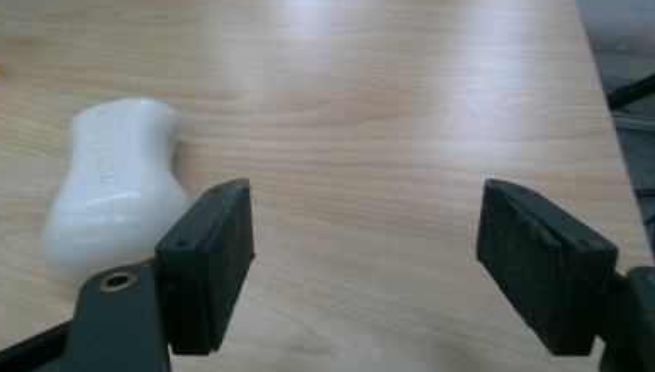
Operator: What is the distance between the camera and the soap at [114, 186] (metres)?
Robot: 0.134 meters.
Operator: Is the distance from the camera to the spot at pixel [643, 294] greater than the distance to the spot at pixel [531, 77]? Reply YES or NO.
Robot: NO.
Operator: For this image, determine the depth of the spot at pixel [218, 208]. (Unit: metres)
Robot: 0.081 meters.
Operator: how far apart the spot at pixel [531, 77] and the soap at [114, 186]
(Unit: metres)
Robot: 0.220 meters.
Operator: How far away does the spot at pixel [99, 177] sit from the point where this was shot (metres)?
Robot: 0.138 meters.
Operator: I'd like the distance from the camera to the spot at pixel [150, 60]. (Unit: metres)
Robot: 0.272 meters.
